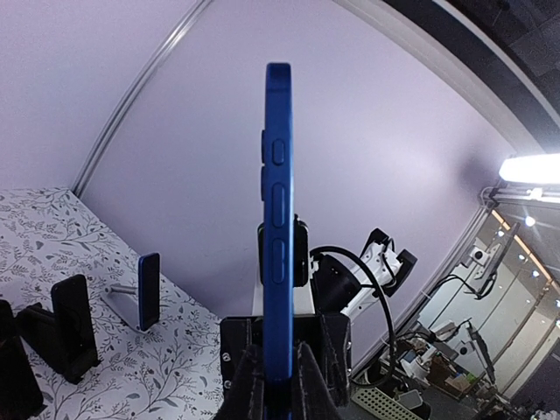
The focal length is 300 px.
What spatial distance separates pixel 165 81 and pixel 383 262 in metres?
0.745

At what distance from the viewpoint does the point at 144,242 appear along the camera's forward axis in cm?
80.4

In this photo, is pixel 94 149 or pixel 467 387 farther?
pixel 467 387

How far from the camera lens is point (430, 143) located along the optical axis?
0.741 m

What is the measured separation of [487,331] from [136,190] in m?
4.872

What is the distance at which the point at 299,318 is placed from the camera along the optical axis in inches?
8.04

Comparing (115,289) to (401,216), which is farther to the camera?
(401,216)

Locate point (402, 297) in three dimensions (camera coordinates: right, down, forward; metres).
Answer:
(0.352, 0.258, 0.767)

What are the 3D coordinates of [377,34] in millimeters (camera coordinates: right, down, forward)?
(290, -495, 734)

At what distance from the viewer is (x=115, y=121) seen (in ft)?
2.533

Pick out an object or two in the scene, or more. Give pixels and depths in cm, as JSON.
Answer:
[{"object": "grey prop", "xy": [125, 290], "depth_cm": 52.7}, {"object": "black phone stand", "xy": [76, 366], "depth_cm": 30.8}]

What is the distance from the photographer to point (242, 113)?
76.9 cm

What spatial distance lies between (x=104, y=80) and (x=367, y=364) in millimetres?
1095

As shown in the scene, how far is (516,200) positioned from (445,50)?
1984 mm

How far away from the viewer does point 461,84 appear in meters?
1.920

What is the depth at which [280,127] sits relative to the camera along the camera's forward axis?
0.079m

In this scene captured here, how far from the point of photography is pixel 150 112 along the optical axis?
78.5 centimetres

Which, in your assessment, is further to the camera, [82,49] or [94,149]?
[94,149]
